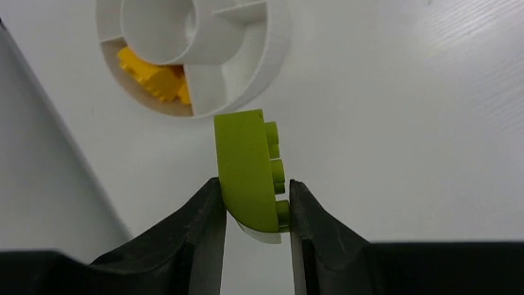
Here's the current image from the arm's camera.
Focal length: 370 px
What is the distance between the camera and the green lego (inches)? 5.3
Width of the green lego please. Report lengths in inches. 0.9
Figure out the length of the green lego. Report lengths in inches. 1.7
